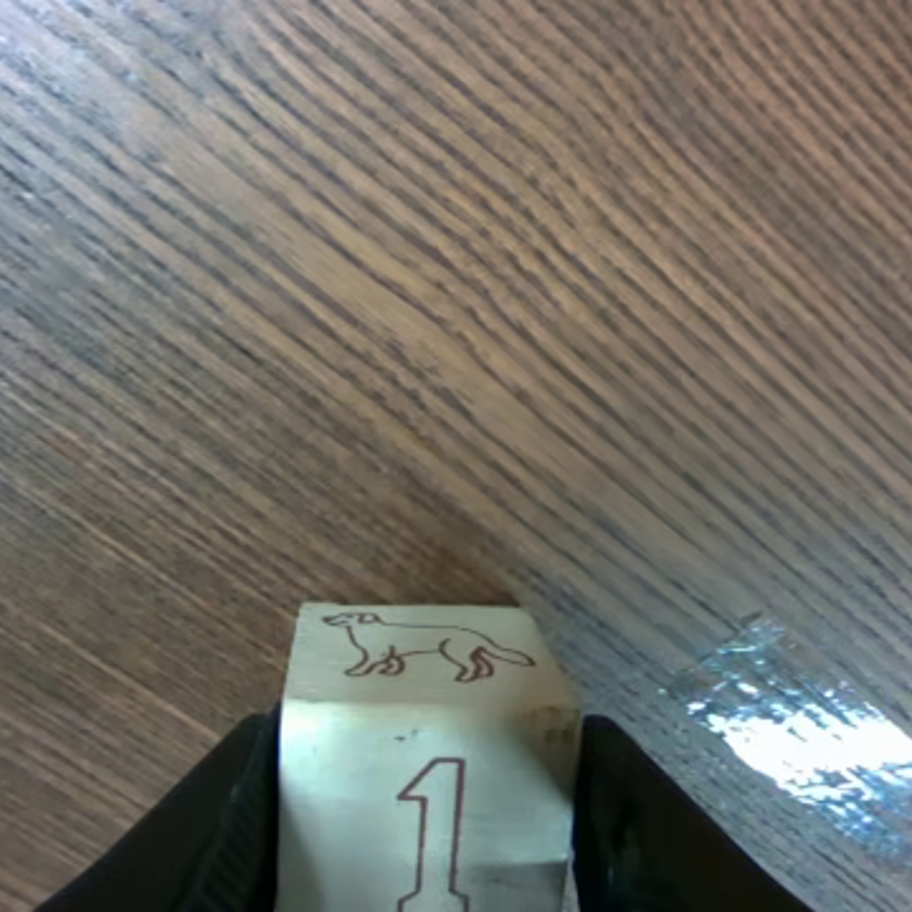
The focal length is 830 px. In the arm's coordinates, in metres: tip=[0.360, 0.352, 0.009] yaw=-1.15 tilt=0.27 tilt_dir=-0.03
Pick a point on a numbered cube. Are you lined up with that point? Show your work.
Numbered cube: at (429, 710)
Spot straight below the gripper: (429, 754)
Offset right in the picture: about -0.002 m
Offset up in the picture: about 0.013 m
Picture right, in the arm's axes = (cos(yaw), sin(yaw)) = (cos(-1.15), sin(-1.15)) = (0.408, -0.913)
Picture up, in the arm's axes = (-sin(yaw), cos(yaw)) = (0.913, 0.408)
Move = offset right * picture right + offset up * picture up = -0.002 * (0.408, -0.913) + 0.013 * (0.913, 0.408) = (0.011, 0.007) m
New position = tip + move = (0.360, 0.352) + (0.011, 0.007) = (0.371, 0.359) m
Length of the move = sqrt(0.011^2 + 0.007^2) = 0.013 m
Lined up (within 0.02 m)? 0.013 < 0.02, so yes
